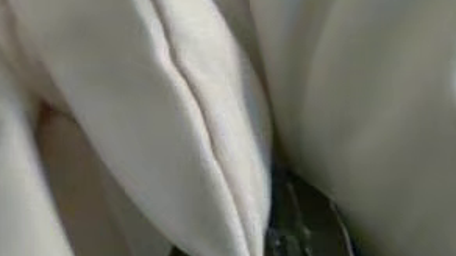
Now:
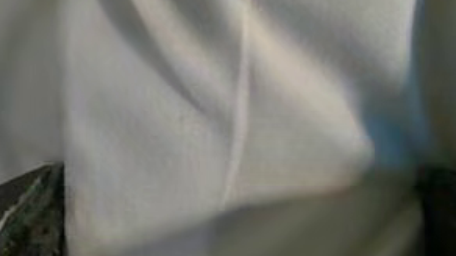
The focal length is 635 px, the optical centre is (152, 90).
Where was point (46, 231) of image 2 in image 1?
on the gripper
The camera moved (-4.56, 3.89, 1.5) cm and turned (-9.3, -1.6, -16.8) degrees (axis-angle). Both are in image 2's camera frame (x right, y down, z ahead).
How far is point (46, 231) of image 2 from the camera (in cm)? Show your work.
Same point in image 1: it moves with the camera, so can't triangulate
Estimated depth ~ 9.7 cm
